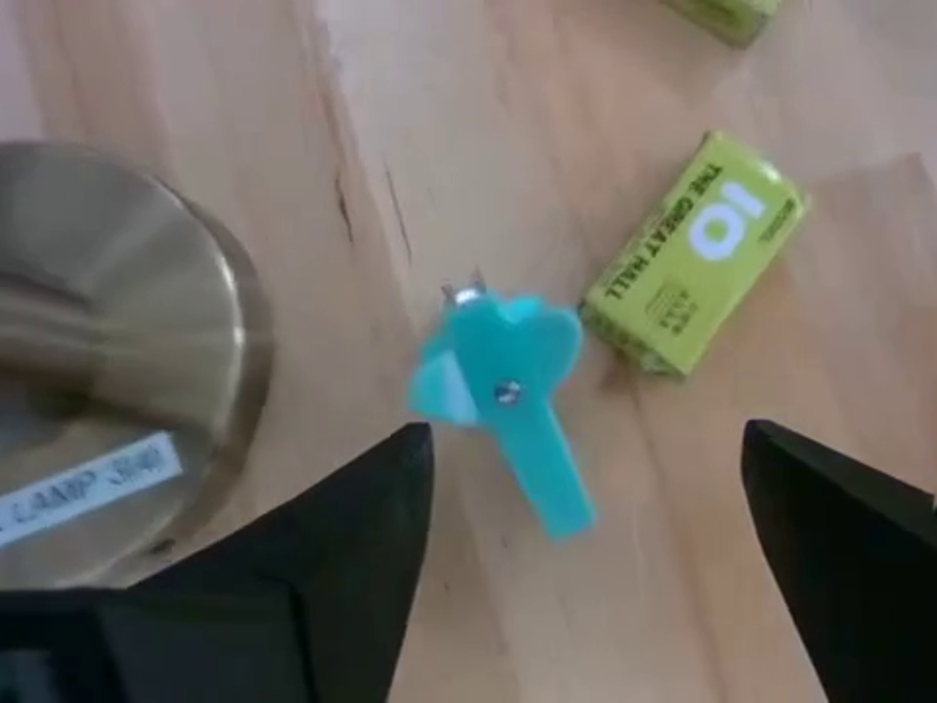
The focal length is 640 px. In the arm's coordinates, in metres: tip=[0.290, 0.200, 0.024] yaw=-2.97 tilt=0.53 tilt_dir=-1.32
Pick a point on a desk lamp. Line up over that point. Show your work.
Desk lamp: pixel (69, 352)
Going straight down, the gripper lands at: (597, 457)
Gap right in the image ≈ -0.103 m
Gap up in the image ≈ 0.019 m
Image right, in the arm's axes = (cos(yaw), sin(yaw)) = (cos(-2.97), sin(-2.97)) = (-0.985, -0.171)
Image up, in the arm's axes = (-sin(yaw), cos(yaw)) = (0.171, -0.985)
Move = gap right × image right + gap up × image up = -0.103 × (-0.985, -0.171) + 0.019 × (0.171, -0.985) = (0.105, -0.001) m
New position = tip + move = (0.290, 0.200) + (0.105, -0.001) = (0.395, 0.199) m
Distance to move = √(0.105² + (-0.001)²) = 0.105 m
Already lined up (within 0.02 m)? 0.105 ≥ 0.02, so no
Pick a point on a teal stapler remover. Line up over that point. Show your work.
Teal stapler remover: pixel (510, 399)
Going straight down, the gripper lands at: (597, 457)
Gap right in the image ≈ -0.017 m
Gap up in the image ≈ 0.010 m
Image right, in the arm's axes = (cos(yaw), sin(yaw)) = (cos(-2.97), sin(-2.97)) = (-0.985, -0.171)
Image up, in the arm's axes = (-sin(yaw), cos(yaw)) = (0.171, -0.985)
Move = gap right × image right + gap up × image up = -0.017 × (-0.985, -0.171) + 0.010 × (0.171, -0.985) = (0.018, -0.007) m
New position = tip + move = (0.290, 0.200) + (0.018, -0.007) = (0.308, 0.193) m
Distance to move = √(0.018² + (-0.007)²) = 0.019 m
Already lined up (within 0.02 m)? 0.019 < 0.02, so yes
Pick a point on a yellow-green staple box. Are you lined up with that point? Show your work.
Yellow-green staple box: pixel (693, 256)
Going straight down, the gripper lands at: (597, 457)
Gap right in the image ≈ 0.020 m
Gap up in the image ≈ 0.042 m
Image right, in the arm's axes = (cos(yaw), sin(yaw)) = (cos(-2.97), sin(-2.97)) = (-0.985, -0.171)
Image up, in the arm's axes = (-sin(yaw), cos(yaw)) = (0.171, -0.985)
Move = gap right × image right + gap up × image up = 0.020 × (-0.985, -0.171) + 0.042 × (0.171, -0.985) = (-0.013, -0.045) m
New position = tip + move = (0.290, 0.200) + (-0.013, -0.045) = (0.277, 0.155) m
Distance to move = √((-0.013)² + (-0.045)²) = 0.047 m
Lined up (within 0.02 m)? 0.047 ≥ 0.02, so no
